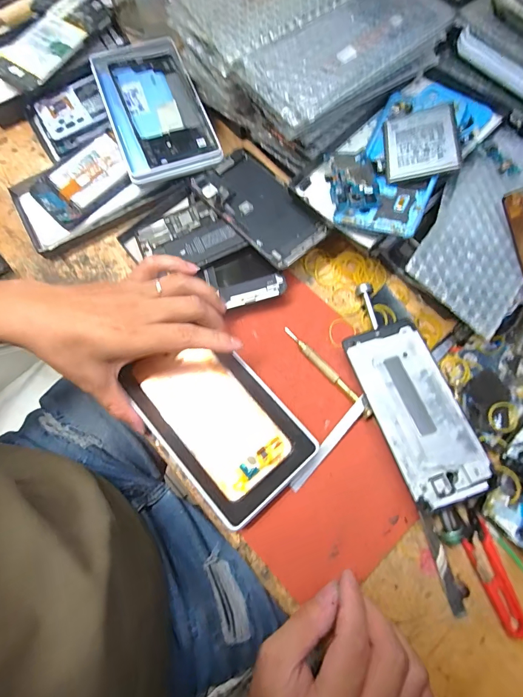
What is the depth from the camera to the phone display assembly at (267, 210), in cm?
37.2
